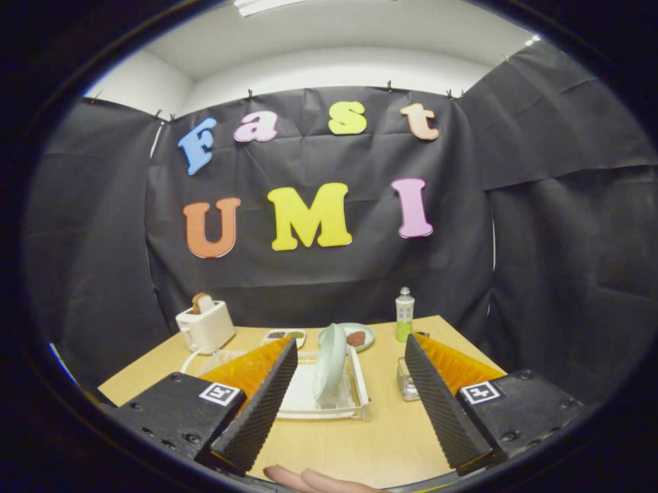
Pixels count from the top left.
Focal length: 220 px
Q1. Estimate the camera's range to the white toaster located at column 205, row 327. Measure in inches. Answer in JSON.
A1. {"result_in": 22.8}

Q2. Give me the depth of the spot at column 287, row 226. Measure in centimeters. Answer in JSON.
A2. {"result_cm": 92.1}

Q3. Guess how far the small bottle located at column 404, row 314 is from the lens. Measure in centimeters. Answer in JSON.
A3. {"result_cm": 63.5}

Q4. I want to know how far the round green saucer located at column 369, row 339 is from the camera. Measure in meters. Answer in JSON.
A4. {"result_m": 0.651}

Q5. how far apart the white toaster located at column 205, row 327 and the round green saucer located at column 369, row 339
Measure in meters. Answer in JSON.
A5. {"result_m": 0.537}

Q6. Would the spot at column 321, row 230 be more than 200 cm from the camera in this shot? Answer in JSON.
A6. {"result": false}

